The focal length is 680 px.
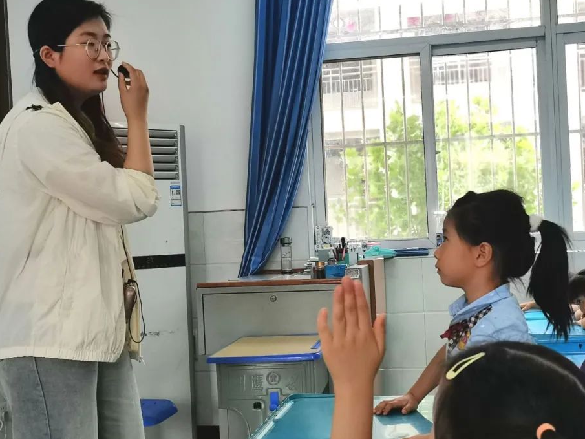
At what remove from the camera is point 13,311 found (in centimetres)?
138

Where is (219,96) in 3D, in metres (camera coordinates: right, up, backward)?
(-0.44, 0.74, -4.09)

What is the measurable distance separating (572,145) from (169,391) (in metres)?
2.72

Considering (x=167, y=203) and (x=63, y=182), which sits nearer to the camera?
(x=63, y=182)

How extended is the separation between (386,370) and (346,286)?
3288 millimetres

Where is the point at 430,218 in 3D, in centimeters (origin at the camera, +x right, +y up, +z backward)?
(83, 1, -407)

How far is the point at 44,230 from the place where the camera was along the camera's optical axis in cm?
144

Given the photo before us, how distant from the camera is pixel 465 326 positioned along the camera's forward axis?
1.70 meters

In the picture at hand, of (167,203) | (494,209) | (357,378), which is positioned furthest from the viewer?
(167,203)

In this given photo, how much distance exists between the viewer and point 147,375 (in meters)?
3.63

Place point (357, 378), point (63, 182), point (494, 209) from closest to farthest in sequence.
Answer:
point (357, 378), point (63, 182), point (494, 209)

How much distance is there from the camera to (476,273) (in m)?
1.80

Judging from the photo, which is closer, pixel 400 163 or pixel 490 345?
pixel 490 345

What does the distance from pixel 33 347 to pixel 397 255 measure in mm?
2859

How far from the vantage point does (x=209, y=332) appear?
3.29 m

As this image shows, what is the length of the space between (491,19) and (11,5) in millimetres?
2661

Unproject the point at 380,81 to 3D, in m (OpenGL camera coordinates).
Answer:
(0.54, 0.85, -4.17)

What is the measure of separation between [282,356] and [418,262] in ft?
5.10

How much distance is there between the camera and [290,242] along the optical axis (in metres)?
3.85

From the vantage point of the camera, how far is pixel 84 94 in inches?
63.4

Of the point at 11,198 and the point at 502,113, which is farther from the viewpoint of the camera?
the point at 502,113

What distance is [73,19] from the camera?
1.57m

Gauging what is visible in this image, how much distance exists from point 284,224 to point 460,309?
2.23 meters
